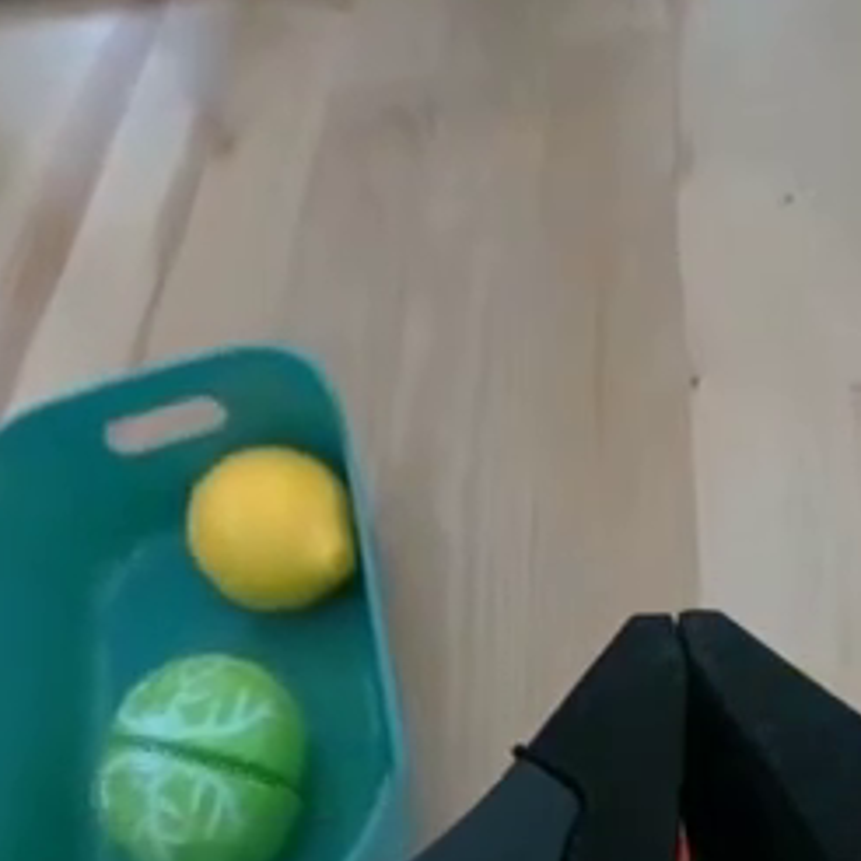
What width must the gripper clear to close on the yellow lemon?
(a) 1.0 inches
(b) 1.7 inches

(b)

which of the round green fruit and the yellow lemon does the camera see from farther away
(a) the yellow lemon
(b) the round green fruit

(a)

